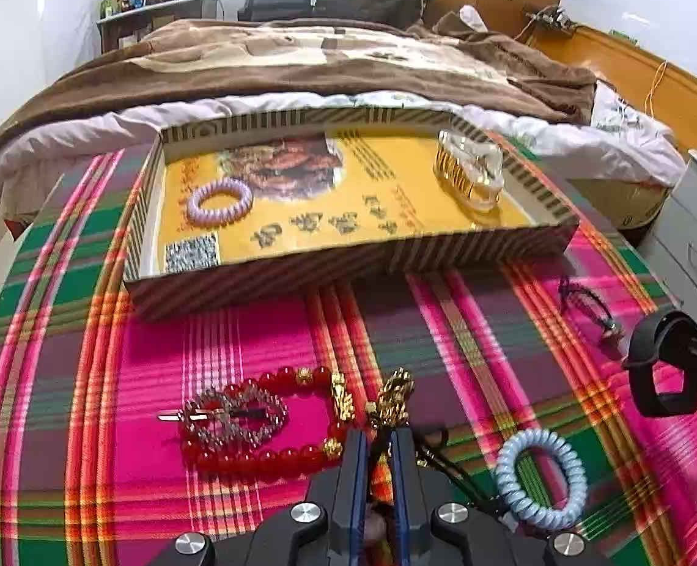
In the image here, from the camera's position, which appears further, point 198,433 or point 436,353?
point 436,353

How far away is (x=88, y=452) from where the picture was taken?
0.462 ft

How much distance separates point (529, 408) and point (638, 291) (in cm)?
19.9

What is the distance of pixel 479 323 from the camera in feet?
0.726

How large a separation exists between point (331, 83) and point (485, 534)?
808 mm

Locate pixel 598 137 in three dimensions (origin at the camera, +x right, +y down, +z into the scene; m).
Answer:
(0.647, -0.421, 0.791)

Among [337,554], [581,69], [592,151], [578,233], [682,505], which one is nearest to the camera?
[337,554]

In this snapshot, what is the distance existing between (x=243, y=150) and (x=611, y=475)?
1.316 feet

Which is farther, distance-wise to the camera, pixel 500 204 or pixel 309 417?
pixel 500 204

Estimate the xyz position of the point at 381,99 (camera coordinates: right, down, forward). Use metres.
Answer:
(0.057, -0.358, 0.668)

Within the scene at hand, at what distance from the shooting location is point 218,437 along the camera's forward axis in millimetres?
150

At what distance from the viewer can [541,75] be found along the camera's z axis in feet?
3.946

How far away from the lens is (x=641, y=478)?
0.146 metres

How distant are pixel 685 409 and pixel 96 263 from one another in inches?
14.97

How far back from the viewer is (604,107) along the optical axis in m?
0.988

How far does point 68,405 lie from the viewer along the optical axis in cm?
15.6

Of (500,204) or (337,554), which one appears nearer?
(337,554)

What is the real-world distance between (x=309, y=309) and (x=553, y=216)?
22.9 centimetres

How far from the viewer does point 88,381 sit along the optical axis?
0.169m

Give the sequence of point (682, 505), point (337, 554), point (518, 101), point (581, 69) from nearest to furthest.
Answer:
point (337, 554)
point (682, 505)
point (518, 101)
point (581, 69)

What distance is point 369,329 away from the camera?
0.691 ft

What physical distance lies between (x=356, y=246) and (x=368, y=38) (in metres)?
1.588

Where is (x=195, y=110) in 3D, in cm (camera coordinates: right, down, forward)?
(-27.9, -32.0, 59.5)
